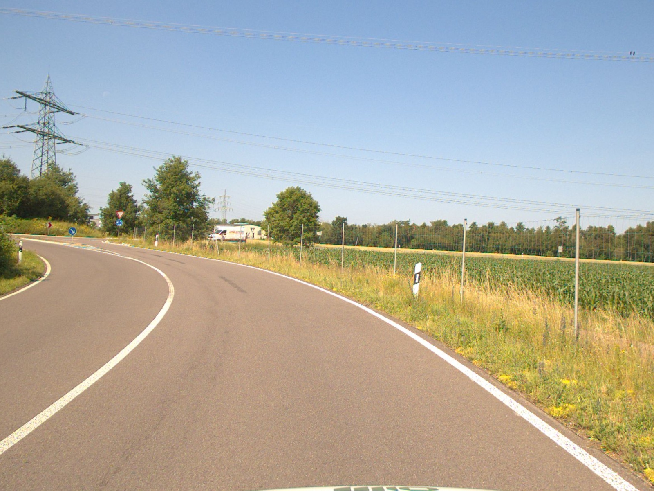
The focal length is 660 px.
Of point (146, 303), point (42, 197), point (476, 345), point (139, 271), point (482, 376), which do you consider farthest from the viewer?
point (42, 197)

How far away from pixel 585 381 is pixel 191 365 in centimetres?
466

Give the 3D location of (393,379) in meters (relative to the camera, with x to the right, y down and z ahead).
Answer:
(0.74, 1.44, 7.41)

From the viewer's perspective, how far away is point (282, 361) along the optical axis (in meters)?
8.47

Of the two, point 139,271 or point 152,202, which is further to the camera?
point 152,202

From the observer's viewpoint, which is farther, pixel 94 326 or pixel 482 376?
pixel 94 326

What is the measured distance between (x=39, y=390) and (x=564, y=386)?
5.37 m

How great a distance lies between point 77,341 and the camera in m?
10.4

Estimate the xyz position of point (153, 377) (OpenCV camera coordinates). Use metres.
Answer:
(-1.98, 1.43, 7.59)

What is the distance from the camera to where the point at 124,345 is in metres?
10.0

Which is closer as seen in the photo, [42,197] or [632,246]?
[632,246]

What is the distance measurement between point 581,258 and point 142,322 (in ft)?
26.0

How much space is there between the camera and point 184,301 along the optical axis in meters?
16.2

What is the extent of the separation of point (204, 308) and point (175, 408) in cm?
869

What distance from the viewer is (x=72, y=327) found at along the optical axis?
11898 millimetres

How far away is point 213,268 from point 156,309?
15709 mm

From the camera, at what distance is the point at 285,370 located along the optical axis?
26.1ft

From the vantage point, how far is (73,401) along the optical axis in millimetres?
6535

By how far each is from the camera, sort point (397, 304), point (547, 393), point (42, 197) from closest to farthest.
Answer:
point (547, 393) < point (397, 304) < point (42, 197)

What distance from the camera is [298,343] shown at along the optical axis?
9976mm

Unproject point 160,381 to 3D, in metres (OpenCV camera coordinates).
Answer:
(-1.85, 1.44, 7.42)

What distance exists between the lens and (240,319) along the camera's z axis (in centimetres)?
1283

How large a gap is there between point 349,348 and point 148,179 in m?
63.3
